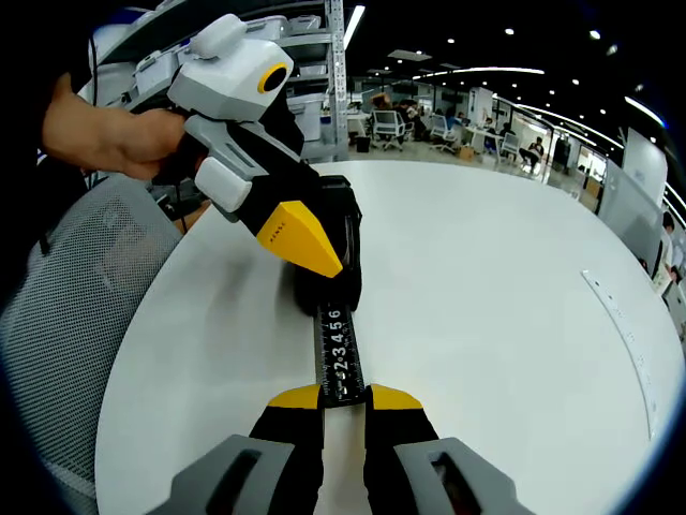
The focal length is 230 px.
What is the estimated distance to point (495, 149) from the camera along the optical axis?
3514 mm

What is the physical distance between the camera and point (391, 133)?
3741 millimetres

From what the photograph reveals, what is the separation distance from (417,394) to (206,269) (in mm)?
239

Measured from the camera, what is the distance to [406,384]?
0.125 m

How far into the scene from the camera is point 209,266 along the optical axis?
0.226 meters

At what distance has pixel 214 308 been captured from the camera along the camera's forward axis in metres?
0.179

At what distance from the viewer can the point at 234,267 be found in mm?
223

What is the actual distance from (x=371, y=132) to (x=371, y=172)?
4.285 meters

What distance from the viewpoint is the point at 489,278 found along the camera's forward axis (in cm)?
19.1

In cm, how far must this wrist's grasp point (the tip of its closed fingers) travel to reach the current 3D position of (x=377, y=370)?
1.9

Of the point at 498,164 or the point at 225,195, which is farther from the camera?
the point at 498,164

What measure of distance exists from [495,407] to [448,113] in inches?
242.78

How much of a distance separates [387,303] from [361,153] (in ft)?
13.216

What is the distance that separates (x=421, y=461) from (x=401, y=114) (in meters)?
5.245

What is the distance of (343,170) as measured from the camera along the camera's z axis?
475 millimetres

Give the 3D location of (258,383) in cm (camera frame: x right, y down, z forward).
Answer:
(-5.7, 7.1, 12.8)

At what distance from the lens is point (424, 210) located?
0.303 meters

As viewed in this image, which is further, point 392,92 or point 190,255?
point 392,92

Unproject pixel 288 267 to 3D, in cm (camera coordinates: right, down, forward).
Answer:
(-5.7, -0.6, 22.0)

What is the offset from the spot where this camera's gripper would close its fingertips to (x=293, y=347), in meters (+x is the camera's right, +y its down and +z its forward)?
(-0.041, -0.010, 0.025)

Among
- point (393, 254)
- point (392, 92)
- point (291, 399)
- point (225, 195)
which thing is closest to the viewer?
point (291, 399)

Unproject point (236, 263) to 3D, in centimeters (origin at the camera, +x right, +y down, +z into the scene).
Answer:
(-12.0, -1.1, 22.8)

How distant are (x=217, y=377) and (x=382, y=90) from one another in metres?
5.967

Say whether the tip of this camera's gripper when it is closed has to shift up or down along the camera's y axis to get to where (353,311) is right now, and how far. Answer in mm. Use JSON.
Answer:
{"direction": "up", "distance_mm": 33}

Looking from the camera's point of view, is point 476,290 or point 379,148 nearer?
point 476,290

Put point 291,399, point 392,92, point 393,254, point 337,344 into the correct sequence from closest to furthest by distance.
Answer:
point 291,399, point 337,344, point 393,254, point 392,92

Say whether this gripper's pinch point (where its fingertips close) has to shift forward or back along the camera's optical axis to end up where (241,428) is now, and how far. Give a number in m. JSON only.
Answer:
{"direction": "back", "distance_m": 0.022}
